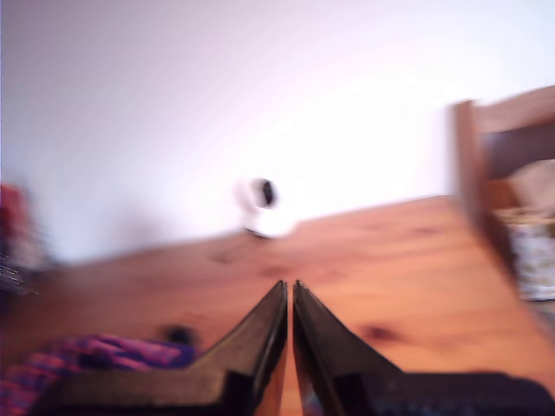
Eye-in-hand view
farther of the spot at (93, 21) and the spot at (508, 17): the spot at (93, 21)
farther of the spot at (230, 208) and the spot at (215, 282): the spot at (230, 208)
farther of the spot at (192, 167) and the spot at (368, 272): the spot at (192, 167)
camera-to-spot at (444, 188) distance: 76 centimetres
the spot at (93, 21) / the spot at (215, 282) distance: 54 centimetres
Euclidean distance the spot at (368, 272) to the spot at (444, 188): 31 centimetres
